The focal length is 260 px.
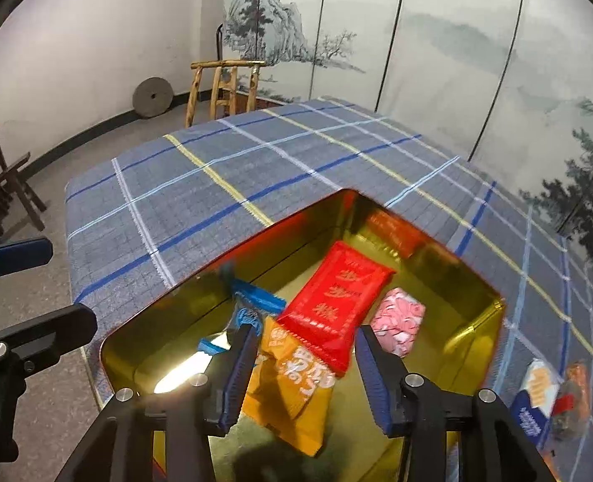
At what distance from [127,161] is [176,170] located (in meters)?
0.114

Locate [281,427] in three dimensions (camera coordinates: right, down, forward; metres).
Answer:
(-0.009, 0.103, 0.116)

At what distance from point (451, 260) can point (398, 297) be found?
0.190ft

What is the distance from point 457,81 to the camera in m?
0.734

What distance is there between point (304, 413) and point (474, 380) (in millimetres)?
111

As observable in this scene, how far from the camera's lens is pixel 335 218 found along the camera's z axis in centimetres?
23.9

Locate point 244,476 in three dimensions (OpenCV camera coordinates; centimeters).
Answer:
(-3.4, 14.1, 10.4)

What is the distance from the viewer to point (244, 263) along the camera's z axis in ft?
0.591

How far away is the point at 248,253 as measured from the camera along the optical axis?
0.579ft

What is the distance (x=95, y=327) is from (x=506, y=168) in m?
1.187

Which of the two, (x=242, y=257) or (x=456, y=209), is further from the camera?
(x=456, y=209)

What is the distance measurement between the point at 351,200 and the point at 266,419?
0.613 ft

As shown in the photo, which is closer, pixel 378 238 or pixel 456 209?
pixel 378 238

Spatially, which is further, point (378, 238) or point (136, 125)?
point (136, 125)

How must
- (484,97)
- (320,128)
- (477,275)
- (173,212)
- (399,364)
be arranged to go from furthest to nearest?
(484,97)
(320,128)
(173,212)
(477,275)
(399,364)

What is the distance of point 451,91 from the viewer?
77.8 centimetres

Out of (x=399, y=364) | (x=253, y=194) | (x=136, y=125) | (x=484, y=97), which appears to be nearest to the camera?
(x=399, y=364)

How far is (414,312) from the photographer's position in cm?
16.9

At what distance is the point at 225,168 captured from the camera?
0.327 m

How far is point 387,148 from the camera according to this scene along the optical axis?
1.417 ft

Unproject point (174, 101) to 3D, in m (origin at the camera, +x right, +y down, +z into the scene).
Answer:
(-1.454, -1.692, 2.507)

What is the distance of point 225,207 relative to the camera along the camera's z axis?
270 mm

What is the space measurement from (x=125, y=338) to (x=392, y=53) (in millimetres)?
1287
